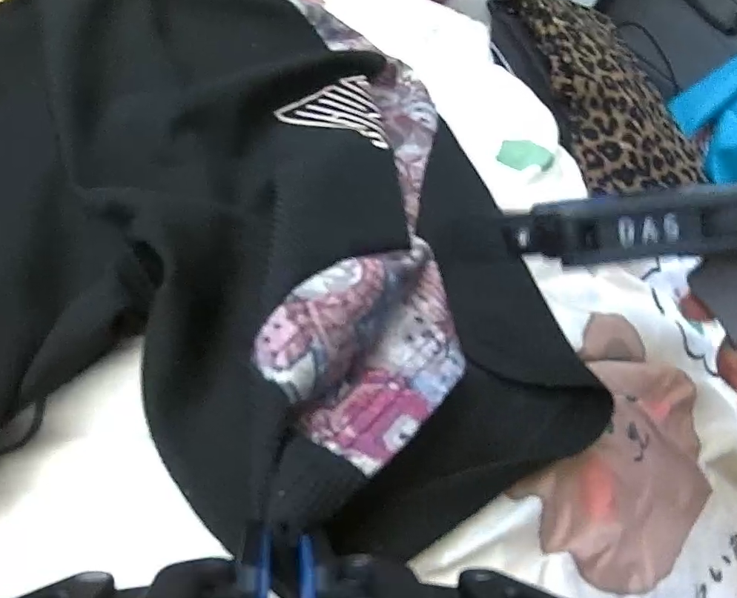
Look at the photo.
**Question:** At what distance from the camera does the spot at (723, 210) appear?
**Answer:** Somewhere near 5.7 inches.

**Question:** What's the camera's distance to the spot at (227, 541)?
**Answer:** Close to 6.5 inches.

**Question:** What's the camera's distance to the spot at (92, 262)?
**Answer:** It's 7.7 inches away.

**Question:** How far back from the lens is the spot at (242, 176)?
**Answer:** 10.3 inches.

